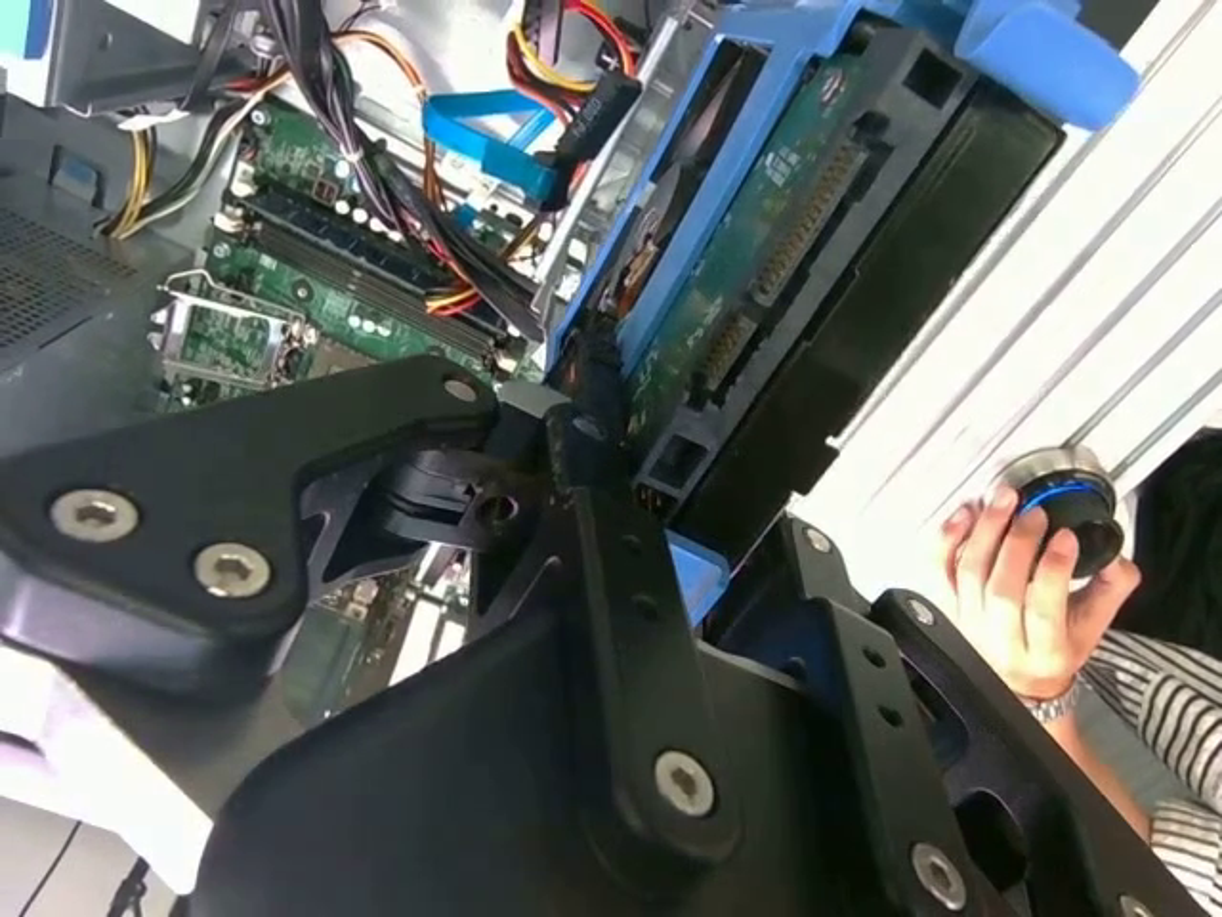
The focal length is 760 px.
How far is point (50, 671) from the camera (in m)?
0.061
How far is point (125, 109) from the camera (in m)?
0.268
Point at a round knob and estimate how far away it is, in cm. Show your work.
Position in the image: (1064, 507)
Edge pixels: (1030, 451), (1113, 558)
Apparent span = sqrt((1113 - 1030)**2 + (558 - 451)**2) = 135 px
Actual span ~ 7.4 cm
Depth = focal length * actual span / apparent span = 760 * 7.4 / 135 = 41.7 cm
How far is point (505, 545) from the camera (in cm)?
11.0
